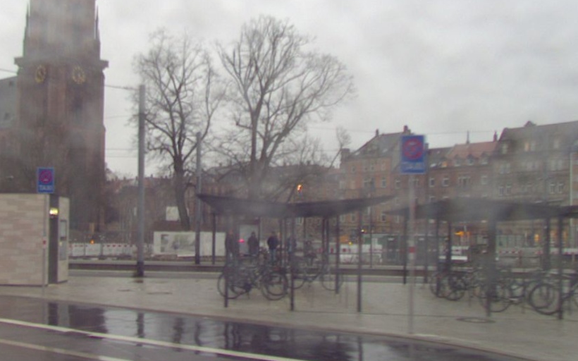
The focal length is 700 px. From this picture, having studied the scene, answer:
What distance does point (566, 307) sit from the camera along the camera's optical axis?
16.3 metres

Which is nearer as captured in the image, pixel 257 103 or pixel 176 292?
pixel 176 292

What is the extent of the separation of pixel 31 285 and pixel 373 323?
11445 mm

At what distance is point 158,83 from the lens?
66.4 meters

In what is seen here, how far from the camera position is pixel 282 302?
17.9 m

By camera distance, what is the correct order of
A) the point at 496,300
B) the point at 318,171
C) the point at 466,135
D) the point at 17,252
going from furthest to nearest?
the point at 318,171, the point at 17,252, the point at 496,300, the point at 466,135

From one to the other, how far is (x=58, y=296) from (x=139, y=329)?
7642mm

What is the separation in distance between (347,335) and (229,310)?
440 centimetres

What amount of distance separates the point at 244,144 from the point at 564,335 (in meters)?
47.5

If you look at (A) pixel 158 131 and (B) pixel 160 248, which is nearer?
(B) pixel 160 248

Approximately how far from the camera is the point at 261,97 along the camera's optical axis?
6168cm

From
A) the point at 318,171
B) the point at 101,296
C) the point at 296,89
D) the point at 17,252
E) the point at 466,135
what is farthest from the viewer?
the point at 296,89

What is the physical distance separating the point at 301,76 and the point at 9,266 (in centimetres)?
4503

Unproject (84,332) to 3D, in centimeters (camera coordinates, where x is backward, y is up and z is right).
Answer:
(-1137, -248, -343)

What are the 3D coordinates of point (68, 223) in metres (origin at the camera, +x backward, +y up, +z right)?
(-23.01, -1.38, -7.48)

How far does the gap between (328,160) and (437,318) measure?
48.5m

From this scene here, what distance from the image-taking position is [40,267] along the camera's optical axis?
66.7 feet

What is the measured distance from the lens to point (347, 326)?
42.3 ft

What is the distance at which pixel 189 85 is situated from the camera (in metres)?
67.7

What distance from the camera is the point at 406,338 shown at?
1138 centimetres

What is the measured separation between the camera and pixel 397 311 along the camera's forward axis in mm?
16550

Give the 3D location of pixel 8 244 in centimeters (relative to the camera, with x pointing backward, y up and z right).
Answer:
(-2031, -186, -849)
